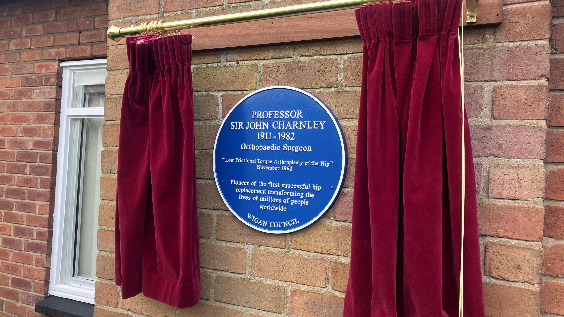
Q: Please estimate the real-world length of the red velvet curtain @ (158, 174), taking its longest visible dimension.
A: 65.8 cm.
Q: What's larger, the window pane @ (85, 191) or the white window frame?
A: The white window frame.
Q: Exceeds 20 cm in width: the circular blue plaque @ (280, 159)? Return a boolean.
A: True
